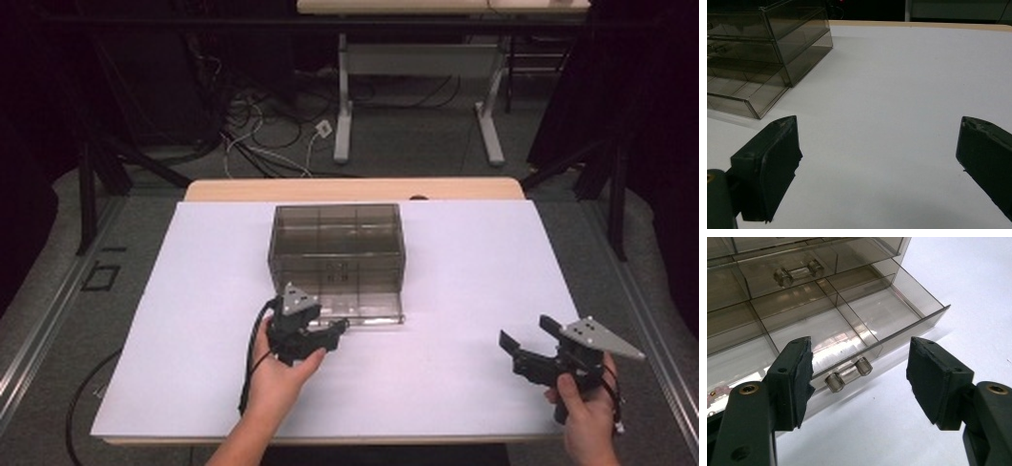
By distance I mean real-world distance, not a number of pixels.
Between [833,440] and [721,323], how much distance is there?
0.392 feet

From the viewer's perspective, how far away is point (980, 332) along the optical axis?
22.3 centimetres

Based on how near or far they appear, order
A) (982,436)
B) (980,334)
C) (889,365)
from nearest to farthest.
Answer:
(982,436)
(889,365)
(980,334)

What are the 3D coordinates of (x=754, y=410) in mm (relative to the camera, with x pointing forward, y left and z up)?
(59, 31, -17)

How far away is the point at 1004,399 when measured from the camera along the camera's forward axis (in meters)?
0.066

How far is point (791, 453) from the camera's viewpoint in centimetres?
12.7

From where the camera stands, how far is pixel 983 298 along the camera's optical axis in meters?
0.261

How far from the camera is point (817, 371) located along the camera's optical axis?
0.527ft

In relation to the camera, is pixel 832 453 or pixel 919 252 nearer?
pixel 832 453

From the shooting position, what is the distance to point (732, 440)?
0.161 ft

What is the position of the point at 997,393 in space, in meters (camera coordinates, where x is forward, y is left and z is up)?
(0.068, -0.044, -0.014)

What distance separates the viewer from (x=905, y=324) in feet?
0.680

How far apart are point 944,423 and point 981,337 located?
17.2 cm

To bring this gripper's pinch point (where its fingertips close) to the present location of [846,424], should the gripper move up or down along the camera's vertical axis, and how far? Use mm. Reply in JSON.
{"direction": "down", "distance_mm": 43}

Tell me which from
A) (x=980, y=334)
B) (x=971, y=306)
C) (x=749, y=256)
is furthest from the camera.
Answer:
(x=971, y=306)

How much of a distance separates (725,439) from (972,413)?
0.244 feet

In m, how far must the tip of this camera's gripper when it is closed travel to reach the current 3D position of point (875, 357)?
0.059

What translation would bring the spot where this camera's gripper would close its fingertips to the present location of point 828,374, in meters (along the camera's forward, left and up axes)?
(0.022, 0.023, -0.007)

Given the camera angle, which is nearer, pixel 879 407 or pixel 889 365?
pixel 879 407

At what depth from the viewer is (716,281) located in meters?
0.117

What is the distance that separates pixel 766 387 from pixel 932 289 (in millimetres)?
233

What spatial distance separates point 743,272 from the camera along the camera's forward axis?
123 mm

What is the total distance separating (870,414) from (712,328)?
0.133 m

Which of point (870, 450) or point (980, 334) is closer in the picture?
point (870, 450)

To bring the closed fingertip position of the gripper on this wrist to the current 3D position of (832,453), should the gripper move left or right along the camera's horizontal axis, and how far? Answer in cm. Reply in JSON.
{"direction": "left", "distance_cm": 2.0}

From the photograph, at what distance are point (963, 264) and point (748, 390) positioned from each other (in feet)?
1.069

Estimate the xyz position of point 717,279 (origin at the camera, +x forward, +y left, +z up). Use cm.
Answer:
(11.6, 8.4, 4.3)
